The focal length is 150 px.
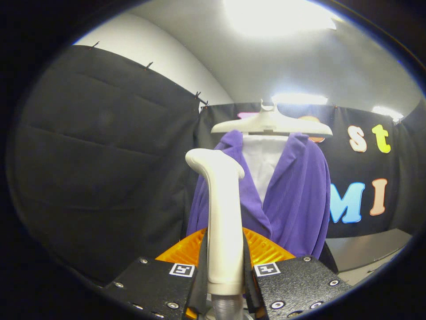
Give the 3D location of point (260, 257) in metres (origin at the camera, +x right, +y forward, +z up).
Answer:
(0.032, 0.076, -0.078)

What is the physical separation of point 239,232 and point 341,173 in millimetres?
964

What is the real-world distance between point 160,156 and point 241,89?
10.133ft

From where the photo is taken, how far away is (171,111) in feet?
3.369

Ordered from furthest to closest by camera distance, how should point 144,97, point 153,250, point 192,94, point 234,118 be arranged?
point 192,94 > point 234,118 > point 144,97 > point 153,250

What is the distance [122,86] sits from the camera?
2.230ft

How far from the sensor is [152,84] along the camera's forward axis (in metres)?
0.888

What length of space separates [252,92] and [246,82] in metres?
0.416

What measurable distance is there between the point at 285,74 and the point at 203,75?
155.7cm

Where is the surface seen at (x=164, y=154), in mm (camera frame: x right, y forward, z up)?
(-321, 924, 40)

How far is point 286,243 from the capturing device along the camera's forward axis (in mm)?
245

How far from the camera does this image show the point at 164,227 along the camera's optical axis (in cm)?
77.7

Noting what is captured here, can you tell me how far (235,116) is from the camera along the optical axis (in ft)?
3.565

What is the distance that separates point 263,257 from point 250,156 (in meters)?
0.323

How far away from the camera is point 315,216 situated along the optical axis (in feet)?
0.806

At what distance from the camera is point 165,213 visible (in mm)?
806

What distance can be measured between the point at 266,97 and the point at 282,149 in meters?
3.489

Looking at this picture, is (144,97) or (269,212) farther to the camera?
(144,97)

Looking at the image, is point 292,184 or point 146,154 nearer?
point 292,184

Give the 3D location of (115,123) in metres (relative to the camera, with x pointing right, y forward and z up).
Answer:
(-0.549, 0.655, 0.235)

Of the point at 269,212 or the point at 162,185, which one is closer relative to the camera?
the point at 269,212

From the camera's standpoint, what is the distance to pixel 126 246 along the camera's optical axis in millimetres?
593

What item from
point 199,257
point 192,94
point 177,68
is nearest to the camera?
point 199,257
